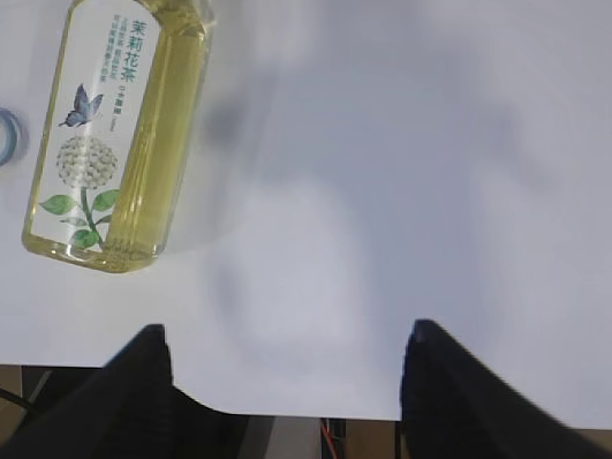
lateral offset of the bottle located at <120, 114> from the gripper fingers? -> Left by 72 mm
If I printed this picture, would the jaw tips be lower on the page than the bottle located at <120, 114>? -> Yes
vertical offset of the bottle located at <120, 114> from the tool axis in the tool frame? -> Up by 9 mm
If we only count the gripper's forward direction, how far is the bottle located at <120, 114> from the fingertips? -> 161 mm
